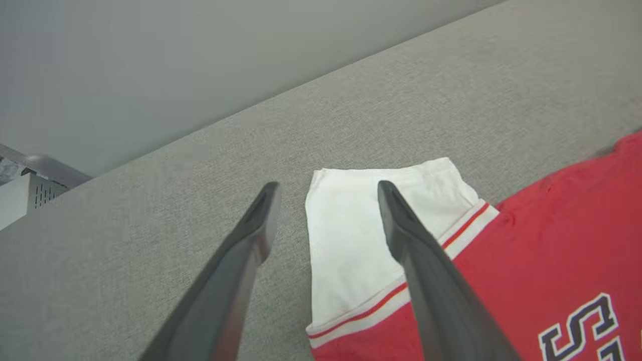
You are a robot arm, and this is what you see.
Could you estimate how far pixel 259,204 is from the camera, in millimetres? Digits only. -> 91
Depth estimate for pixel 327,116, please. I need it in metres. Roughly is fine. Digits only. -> 0.27
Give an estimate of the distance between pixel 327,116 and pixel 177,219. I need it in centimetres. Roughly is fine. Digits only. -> 18
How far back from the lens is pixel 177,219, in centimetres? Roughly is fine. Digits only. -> 22
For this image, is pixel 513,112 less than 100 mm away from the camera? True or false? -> false
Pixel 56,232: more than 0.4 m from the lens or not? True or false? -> false
